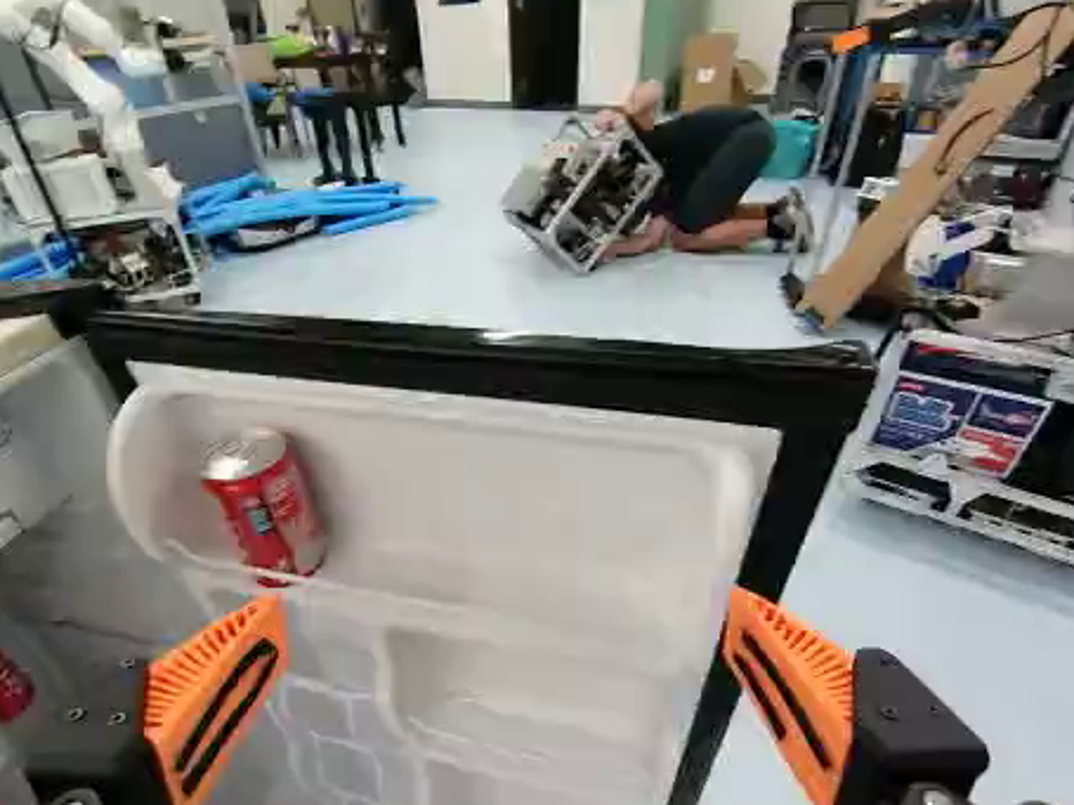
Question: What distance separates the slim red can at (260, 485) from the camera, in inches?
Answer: Roughly 13.8 in.

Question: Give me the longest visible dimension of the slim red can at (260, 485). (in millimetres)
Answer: Around 105 mm long.

